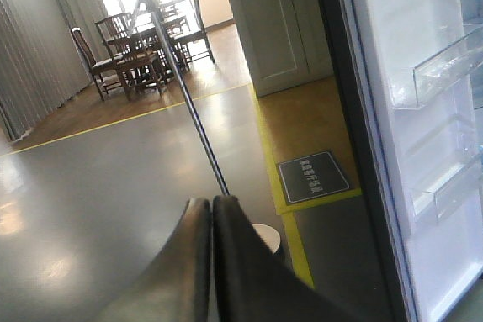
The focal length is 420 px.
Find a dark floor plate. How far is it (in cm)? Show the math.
Pixel: (313, 177)
Edges: (282, 185), (341, 169)
Apparent size = √((341 - 282)² + (185 - 169)²) = 61 px
True size ≈ 29.7 cm
Distance = focal length · true size / apparent size = 420 · 29.7 / 61 = 204.5 cm
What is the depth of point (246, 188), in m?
2.193
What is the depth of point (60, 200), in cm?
289.8
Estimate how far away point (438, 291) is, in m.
1.056
